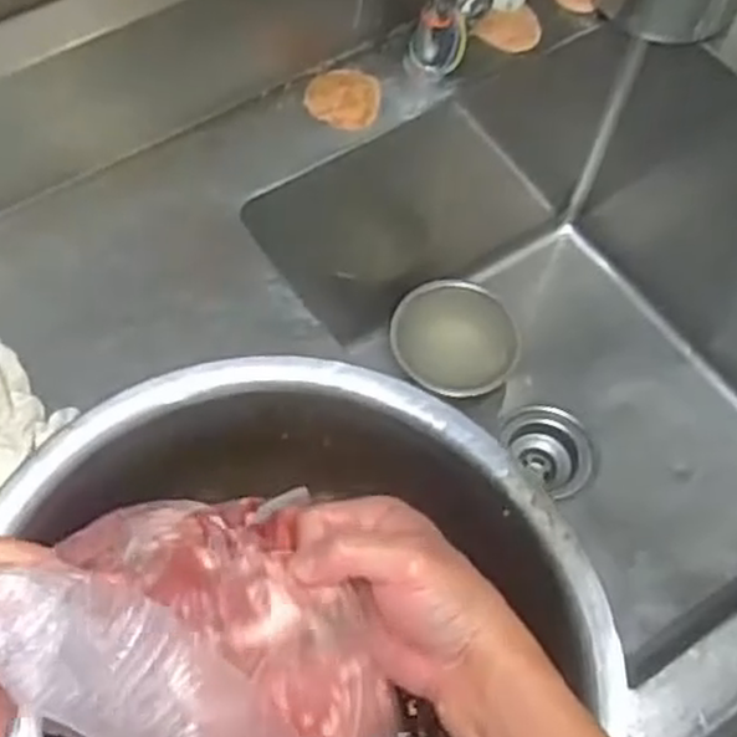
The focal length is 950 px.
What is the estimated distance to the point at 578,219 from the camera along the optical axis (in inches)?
50.97

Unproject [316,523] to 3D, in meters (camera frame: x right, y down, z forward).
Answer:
(-0.027, 0.079, 0.482)

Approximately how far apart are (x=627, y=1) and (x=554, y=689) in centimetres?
77.0

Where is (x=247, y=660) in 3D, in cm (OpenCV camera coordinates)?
(-5.8, 13.9, 44.7)

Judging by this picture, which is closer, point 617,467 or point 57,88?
point 57,88

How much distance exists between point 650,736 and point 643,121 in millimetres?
815

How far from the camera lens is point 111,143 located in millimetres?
858

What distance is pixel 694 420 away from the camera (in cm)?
120.7

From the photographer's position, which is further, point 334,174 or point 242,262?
point 334,174

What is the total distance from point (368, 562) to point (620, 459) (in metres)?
0.78

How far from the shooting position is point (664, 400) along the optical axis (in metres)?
1.22

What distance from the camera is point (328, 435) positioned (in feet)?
2.11

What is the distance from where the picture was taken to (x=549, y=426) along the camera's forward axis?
113.4 centimetres

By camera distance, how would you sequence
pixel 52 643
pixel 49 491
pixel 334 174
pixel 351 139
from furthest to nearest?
pixel 334 174, pixel 351 139, pixel 49 491, pixel 52 643

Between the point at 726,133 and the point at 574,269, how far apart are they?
9.88 inches

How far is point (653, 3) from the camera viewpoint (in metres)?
0.98

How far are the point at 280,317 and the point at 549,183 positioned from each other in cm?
57.4

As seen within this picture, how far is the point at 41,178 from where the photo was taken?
0.85 meters

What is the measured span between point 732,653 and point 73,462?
477 mm

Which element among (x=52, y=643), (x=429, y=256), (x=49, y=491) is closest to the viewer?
(x=52, y=643)

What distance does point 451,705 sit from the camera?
0.46 m

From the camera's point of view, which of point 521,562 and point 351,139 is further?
point 351,139

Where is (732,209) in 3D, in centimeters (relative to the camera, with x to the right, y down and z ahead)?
(43.1, -18.9, 117.1)
